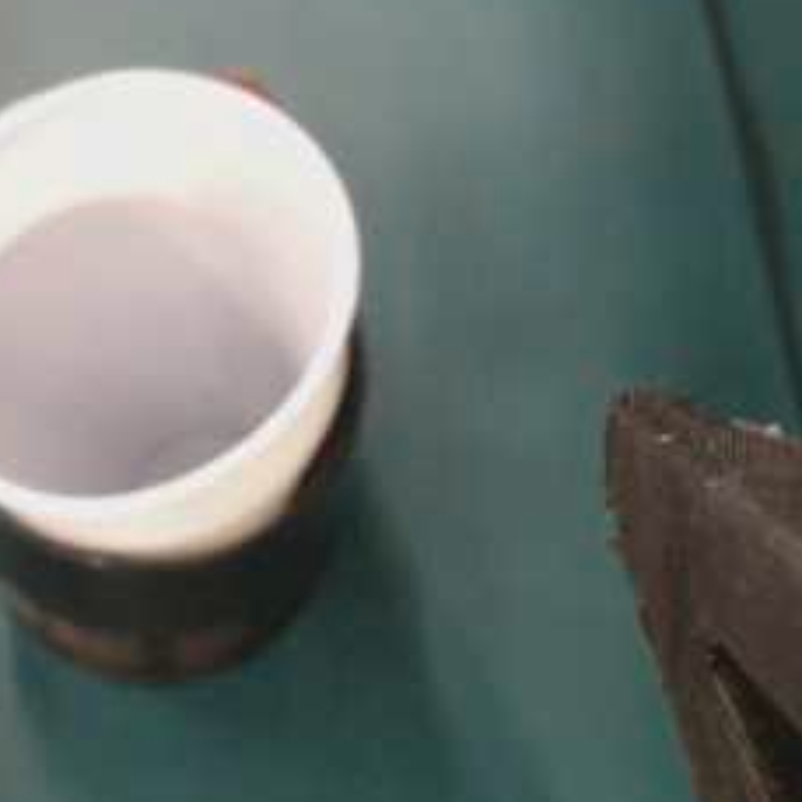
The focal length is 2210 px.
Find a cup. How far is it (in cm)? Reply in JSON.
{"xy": [113, 327], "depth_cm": 39.7}
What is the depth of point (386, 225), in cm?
45.2
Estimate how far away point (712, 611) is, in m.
0.104
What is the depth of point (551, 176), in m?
0.459
